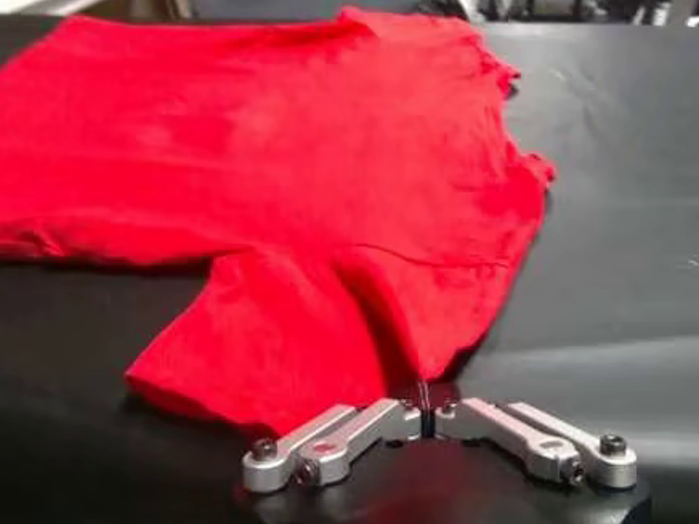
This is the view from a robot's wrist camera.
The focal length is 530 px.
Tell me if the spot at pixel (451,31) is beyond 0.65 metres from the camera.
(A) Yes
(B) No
(B)
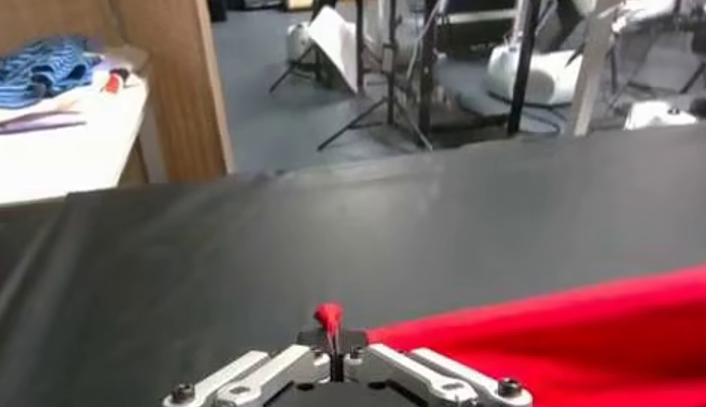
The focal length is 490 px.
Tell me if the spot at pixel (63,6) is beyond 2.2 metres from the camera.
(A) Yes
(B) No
(B)
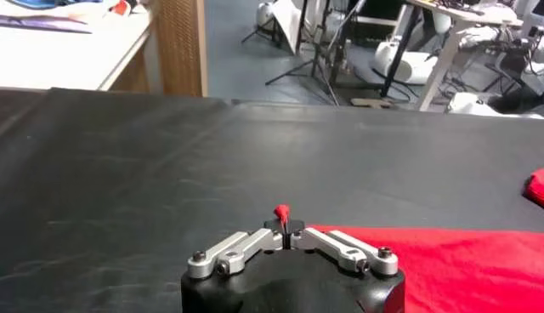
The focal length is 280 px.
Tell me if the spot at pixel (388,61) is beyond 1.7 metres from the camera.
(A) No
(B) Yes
(B)
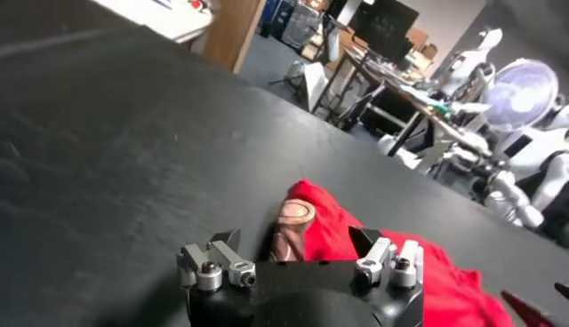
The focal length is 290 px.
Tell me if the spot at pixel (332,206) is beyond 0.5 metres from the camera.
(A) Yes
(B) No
(B)
